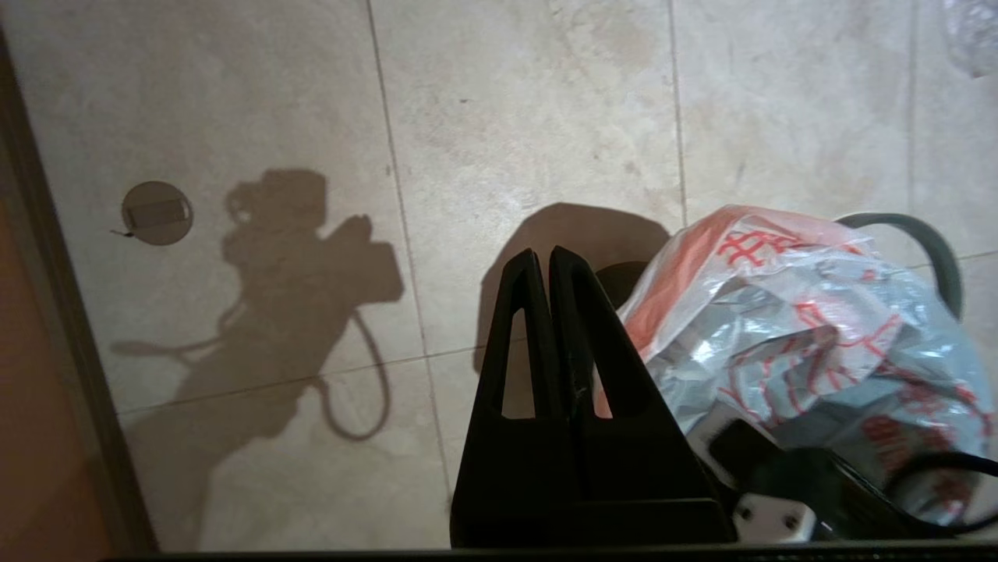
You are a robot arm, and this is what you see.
3D distance between the bin and the round floor cap - 18.5 inches
width (the round floor cap) - 2.4 inches
distance from camera to the bin - 22.1 inches
